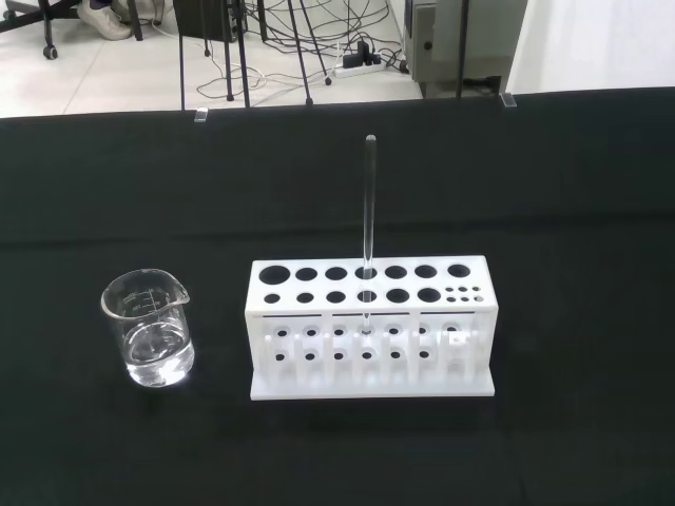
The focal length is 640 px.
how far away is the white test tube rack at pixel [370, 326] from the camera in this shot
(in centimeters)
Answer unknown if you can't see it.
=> 59.3cm
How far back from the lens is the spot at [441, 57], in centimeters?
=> 250.7cm
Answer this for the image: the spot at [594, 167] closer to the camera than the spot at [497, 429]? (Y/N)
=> N
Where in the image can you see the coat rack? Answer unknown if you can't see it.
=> unknown
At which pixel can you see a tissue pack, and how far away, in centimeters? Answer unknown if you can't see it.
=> unknown
